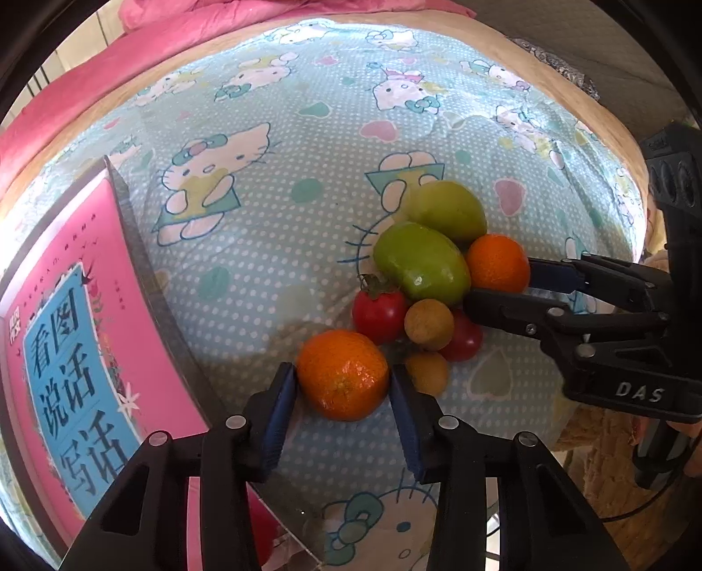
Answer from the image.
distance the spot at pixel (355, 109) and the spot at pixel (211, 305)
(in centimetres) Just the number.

20.3

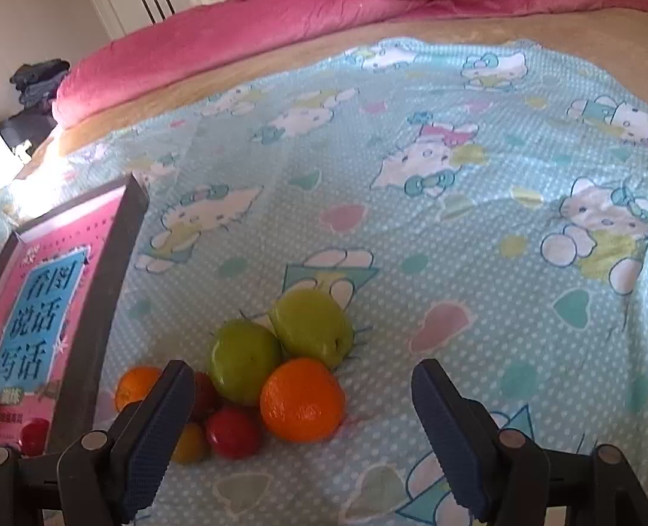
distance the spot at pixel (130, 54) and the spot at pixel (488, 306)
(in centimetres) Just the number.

92.9

